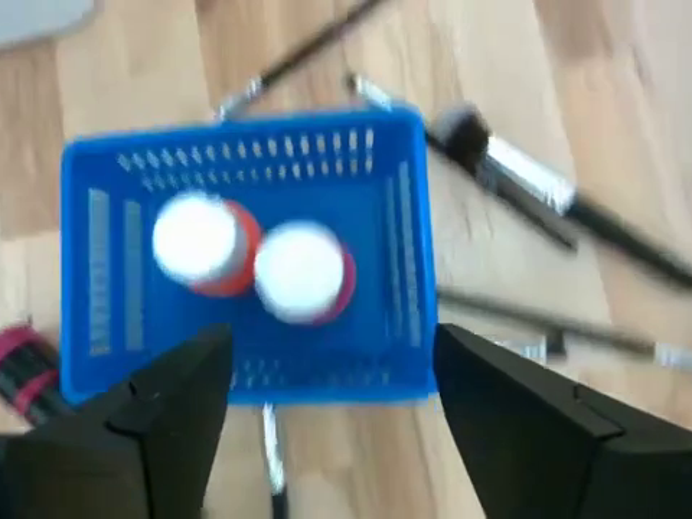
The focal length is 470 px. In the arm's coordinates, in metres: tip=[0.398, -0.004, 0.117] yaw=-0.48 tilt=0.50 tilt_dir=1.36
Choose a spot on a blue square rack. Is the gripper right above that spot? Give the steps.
Blue square rack: pixel (104, 245)
Where the gripper would land: (348, 330)
Gap right in the picture ≈ -0.114 m
Gap up in the picture ≈ 0.040 m
Picture right, in the arm's axes = (cos(yaw), sin(yaw)) = (cos(-0.48), sin(-0.48)) = (0.887, -0.462)
Picture up, in the arm's axes = (-sin(yaw), cos(yaw)) = (0.462, 0.887)
Move = gap right * picture right + gap up * picture up = -0.114 * (0.887, -0.462) + 0.040 * (0.462, 0.887) = (-0.083, 0.088) m
Goal = tip + move = (0.398, -0.004) + (-0.083, 0.088) = (0.315, 0.084) m
Distance to move = sqrt((-0.083)^2 + 0.088^2) = 0.121 m
Lined up (within 0.02 m)? 0.121 >= 0.02, so no
